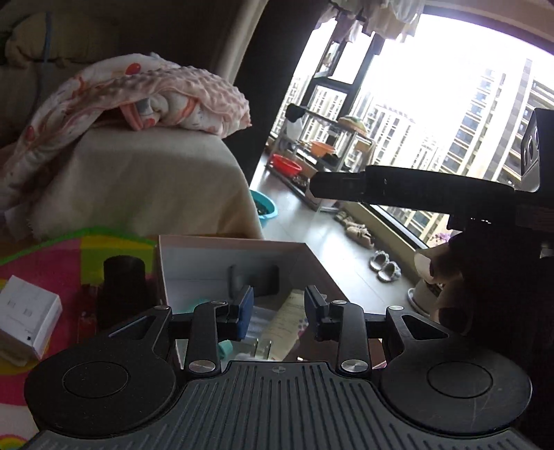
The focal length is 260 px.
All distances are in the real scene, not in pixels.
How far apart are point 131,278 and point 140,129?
21.5 cm

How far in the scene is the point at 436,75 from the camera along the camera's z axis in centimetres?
172.5

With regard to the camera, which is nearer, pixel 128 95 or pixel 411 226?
pixel 128 95

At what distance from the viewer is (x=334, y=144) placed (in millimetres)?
2368

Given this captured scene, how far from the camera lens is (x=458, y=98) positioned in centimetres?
163.5

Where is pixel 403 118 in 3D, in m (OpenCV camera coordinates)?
(1.185, -1.039, 2.093)

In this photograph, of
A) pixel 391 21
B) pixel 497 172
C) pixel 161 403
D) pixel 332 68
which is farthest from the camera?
pixel 332 68

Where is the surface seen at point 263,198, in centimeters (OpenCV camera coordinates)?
(-8.9, -18.6, 161.4)

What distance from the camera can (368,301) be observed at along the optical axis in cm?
139.0

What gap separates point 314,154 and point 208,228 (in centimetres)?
201.8

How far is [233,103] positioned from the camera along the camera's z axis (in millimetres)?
400

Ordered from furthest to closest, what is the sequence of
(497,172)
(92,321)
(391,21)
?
(497,172) > (391,21) > (92,321)

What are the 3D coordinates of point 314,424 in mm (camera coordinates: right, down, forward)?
(8, 41, 42)

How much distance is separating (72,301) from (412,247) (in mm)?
2055

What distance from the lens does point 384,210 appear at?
217.9 cm

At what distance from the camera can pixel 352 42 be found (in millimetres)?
1668

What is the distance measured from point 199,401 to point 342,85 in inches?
114.41

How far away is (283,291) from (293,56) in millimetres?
879

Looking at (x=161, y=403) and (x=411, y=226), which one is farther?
(x=411, y=226)

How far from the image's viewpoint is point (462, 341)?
0.197 feet

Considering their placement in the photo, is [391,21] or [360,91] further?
[360,91]

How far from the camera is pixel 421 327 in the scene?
0.248 feet

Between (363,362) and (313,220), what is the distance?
1.987 metres
